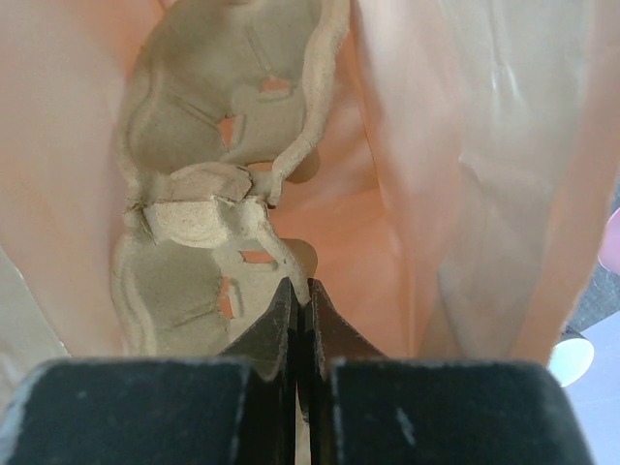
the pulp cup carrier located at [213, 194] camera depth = 130 mm.
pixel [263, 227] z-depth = 124 mm.
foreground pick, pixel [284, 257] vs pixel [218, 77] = Pixel [284, 257].
